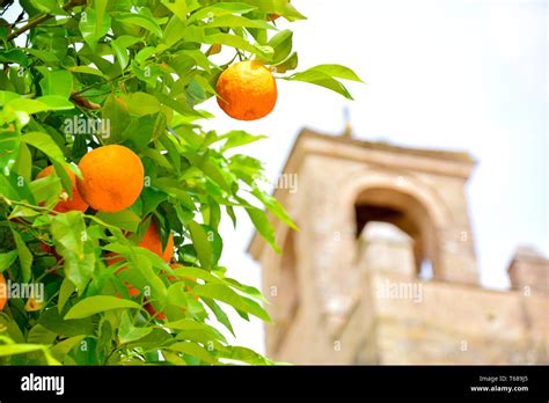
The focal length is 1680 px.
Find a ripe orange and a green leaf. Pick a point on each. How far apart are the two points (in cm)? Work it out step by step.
Ripe orange: pixel (110, 177), depth ≈ 185.6 cm
Green leaf: pixel (74, 247), depth ≈ 177.7 cm
Difference across the image ≈ 8.1 cm
Depth difference = 185.6 - 177.7 = 7.9 cm
Distance = √(difference across the image² + depth difference²) = √(8.1² + 7.9²) = 11.3 cm
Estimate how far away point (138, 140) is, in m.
1.95
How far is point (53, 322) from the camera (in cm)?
191.2
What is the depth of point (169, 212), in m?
2.09
